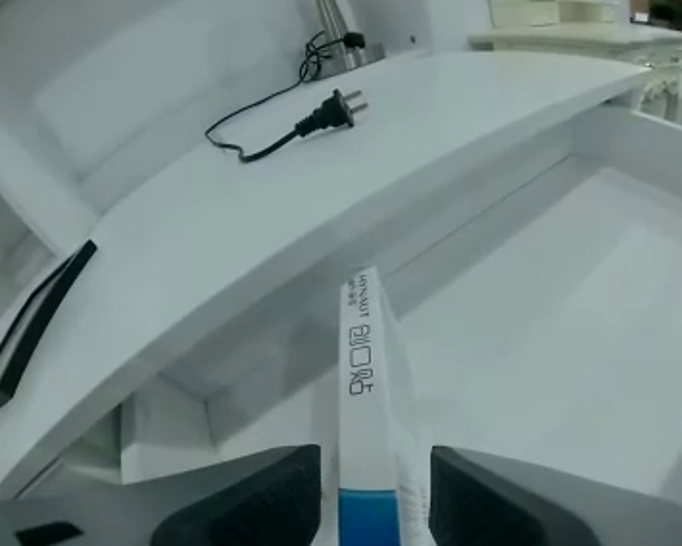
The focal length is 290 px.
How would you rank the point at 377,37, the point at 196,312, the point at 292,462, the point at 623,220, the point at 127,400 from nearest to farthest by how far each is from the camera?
the point at 292,462, the point at 196,312, the point at 127,400, the point at 623,220, the point at 377,37

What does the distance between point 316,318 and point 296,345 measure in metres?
0.029

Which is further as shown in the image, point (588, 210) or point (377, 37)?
point (377, 37)

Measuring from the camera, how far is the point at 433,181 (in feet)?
0.451

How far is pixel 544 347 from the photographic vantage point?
16.4 cm

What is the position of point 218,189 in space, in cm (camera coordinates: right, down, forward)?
(-9.8, -6.7, 22.5)

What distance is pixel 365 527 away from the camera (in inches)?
3.26

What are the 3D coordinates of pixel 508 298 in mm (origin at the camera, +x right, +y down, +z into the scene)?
(129, 18, 202)

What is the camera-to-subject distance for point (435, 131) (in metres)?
0.160

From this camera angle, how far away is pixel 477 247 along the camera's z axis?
9.82 inches

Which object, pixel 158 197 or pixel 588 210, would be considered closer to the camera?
pixel 588 210

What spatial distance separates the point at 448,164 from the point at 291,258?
0.296 feet

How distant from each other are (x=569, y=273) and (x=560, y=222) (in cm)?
7.1

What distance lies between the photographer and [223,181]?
234 mm

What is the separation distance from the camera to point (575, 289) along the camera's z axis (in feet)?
0.601

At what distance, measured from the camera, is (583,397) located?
0.131 m

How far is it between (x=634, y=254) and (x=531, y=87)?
168 mm

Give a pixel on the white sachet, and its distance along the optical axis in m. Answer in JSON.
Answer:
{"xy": [362, 391], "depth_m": 0.116}
